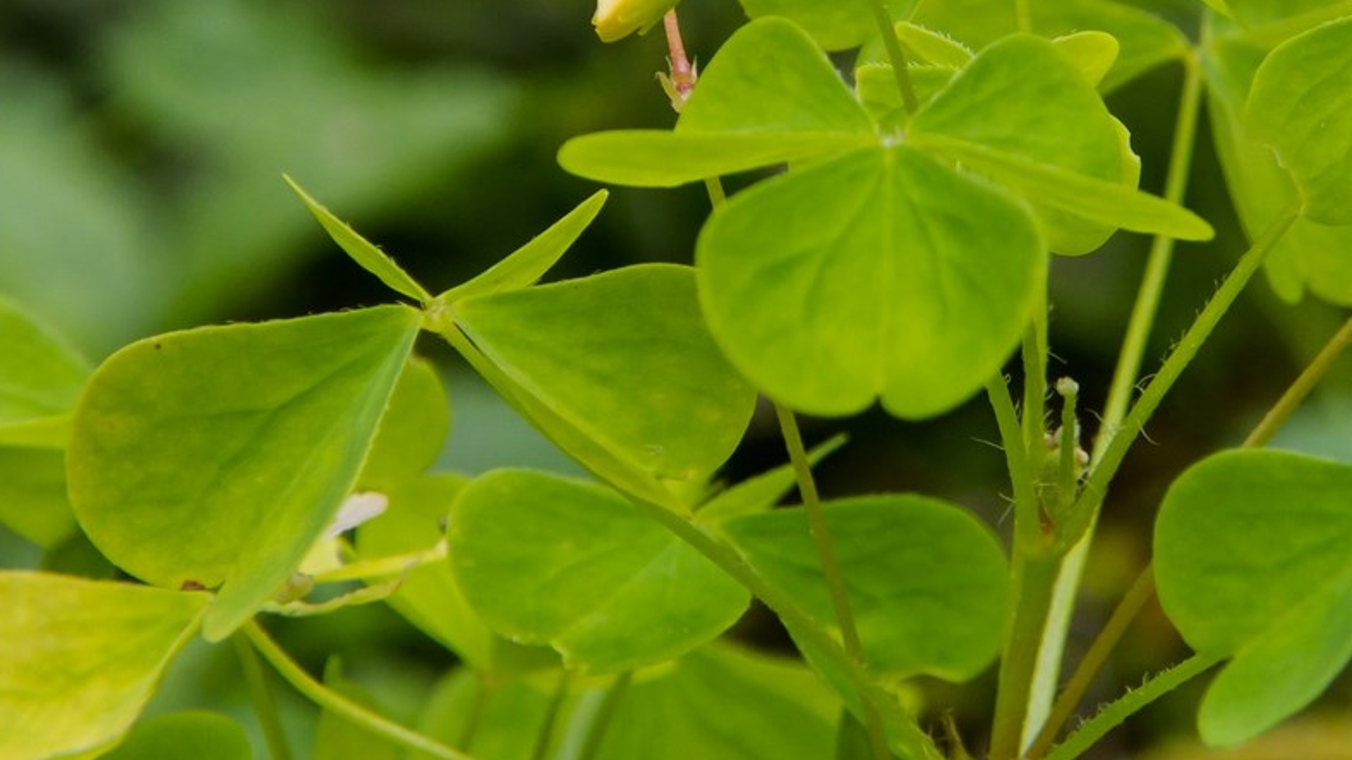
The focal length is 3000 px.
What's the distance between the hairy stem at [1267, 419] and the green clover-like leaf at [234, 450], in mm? I get 33 millimeters.
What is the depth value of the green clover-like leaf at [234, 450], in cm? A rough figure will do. The green clover-like leaf at [234, 450] sits about 9 centimeters away.
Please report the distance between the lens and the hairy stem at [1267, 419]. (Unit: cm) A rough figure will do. Around 10 centimeters.
